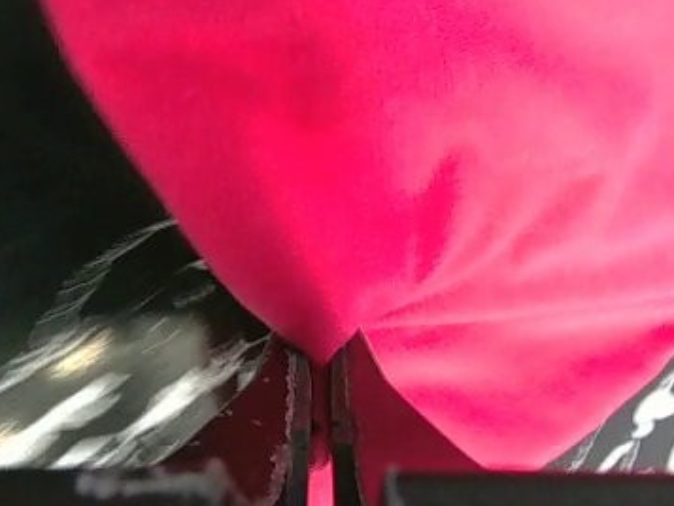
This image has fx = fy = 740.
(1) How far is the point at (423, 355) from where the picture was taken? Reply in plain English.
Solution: Looks like 17.9 centimeters.
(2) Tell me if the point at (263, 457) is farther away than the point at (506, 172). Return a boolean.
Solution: false
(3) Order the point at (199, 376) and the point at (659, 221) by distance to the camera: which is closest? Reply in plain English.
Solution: The point at (199, 376) is nearer the lens.
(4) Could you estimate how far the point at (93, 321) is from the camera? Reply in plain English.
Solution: Its depth is about 14.3 centimeters.
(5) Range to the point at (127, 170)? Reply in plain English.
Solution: I'd say 13.4 centimeters.
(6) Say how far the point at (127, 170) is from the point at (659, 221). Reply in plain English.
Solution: Estimated: 14.7 centimeters.
